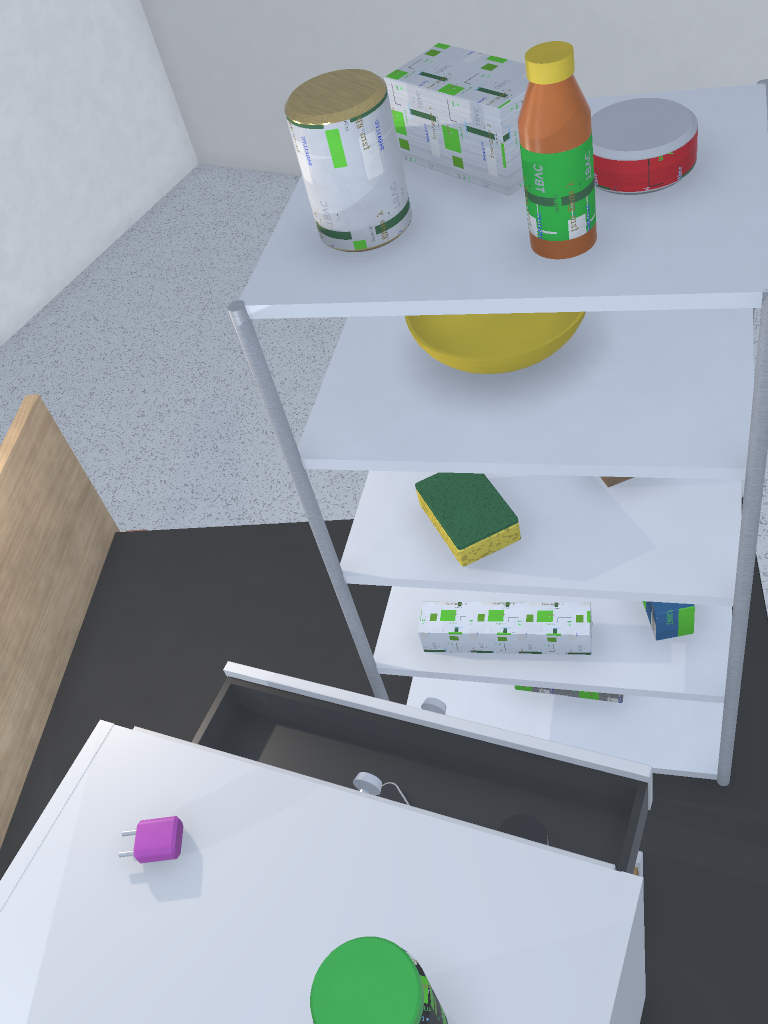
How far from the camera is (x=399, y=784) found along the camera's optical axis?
107.0 centimetres

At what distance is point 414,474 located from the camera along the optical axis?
105.5 cm

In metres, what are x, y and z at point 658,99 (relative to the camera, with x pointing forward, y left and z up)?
(0.758, -0.207, 0.311)

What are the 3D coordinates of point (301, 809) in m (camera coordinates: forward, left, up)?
(0.874, 0.072, -0.258)

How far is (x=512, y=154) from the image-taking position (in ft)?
2.474

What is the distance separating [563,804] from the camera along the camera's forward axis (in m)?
1.020

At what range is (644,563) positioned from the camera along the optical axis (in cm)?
92.0

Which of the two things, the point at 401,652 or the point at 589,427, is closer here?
the point at 589,427

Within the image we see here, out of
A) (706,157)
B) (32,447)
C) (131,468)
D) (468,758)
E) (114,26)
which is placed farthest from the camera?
(114,26)

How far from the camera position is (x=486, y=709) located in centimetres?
122.3

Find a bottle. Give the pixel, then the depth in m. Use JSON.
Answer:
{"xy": [557, 155], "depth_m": 0.649}

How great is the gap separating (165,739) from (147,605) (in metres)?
0.535

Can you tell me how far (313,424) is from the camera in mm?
890

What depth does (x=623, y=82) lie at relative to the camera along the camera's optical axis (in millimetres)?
3048

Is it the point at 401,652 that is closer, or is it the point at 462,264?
the point at 462,264

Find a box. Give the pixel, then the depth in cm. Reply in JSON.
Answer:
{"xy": [461, 115], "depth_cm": 75.7}

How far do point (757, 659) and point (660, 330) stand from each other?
513mm

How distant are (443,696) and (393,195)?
2.263 ft

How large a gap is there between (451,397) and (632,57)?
8.313 feet
